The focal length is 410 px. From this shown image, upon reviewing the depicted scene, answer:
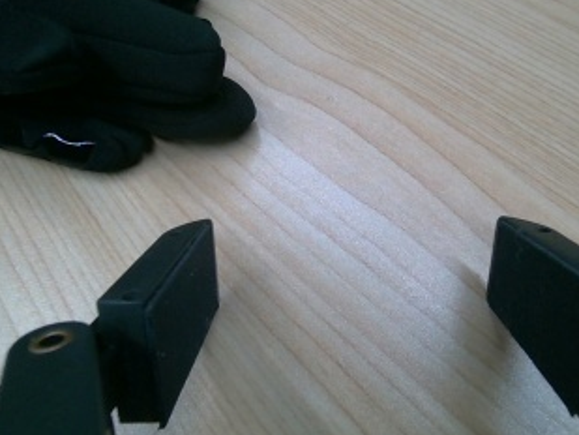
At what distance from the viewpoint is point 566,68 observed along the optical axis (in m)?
0.141

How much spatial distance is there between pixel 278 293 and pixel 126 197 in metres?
0.055

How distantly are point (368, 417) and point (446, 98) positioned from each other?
10.5 cm

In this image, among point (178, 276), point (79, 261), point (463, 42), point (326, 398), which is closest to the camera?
point (178, 276)

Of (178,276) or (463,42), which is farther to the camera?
(463,42)

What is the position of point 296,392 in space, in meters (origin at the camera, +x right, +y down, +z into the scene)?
(0.002, 0.041, 0.095)

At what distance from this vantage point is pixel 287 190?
122 mm

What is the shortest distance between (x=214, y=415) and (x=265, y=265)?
1.48 inches

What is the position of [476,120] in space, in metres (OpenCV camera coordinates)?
(0.063, -0.032, 0.131)

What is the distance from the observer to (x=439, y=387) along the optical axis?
0.304 ft

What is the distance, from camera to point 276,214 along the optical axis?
0.387 ft

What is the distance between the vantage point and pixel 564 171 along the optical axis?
0.119 m

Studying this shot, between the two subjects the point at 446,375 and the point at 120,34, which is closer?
the point at 446,375

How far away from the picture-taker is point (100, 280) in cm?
11.2

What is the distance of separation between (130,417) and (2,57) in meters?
0.106

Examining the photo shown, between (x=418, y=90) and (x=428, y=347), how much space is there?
8.8cm

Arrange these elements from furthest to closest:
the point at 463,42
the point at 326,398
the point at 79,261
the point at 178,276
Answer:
the point at 463,42 → the point at 79,261 → the point at 326,398 → the point at 178,276

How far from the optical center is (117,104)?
0.427ft

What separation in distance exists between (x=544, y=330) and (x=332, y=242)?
56 millimetres

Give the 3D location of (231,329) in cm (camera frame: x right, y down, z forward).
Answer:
(-1.4, 2.8, 10.3)

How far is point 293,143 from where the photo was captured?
131 millimetres

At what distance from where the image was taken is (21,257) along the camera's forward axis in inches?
4.57

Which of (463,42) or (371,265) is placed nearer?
(371,265)
